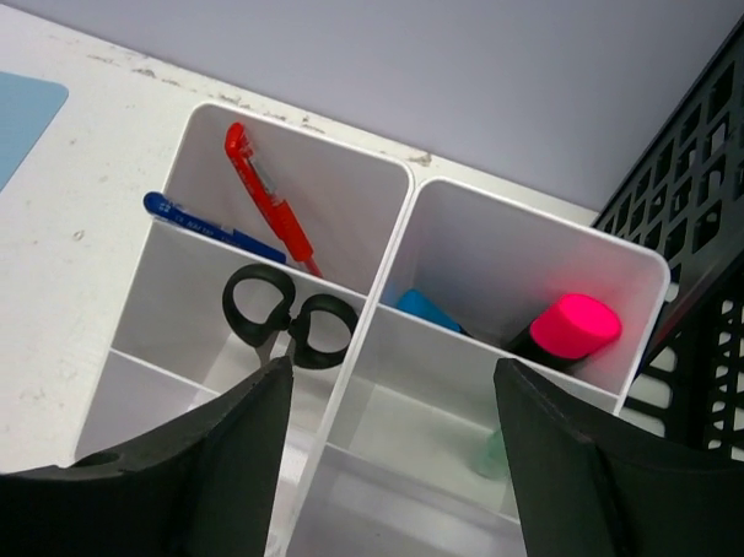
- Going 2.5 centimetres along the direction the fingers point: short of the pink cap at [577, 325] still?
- Yes
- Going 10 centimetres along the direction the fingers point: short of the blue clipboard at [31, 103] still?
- Yes
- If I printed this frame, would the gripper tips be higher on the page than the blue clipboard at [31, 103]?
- No
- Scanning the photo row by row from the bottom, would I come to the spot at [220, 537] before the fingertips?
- Yes
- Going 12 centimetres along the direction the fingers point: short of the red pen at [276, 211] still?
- No
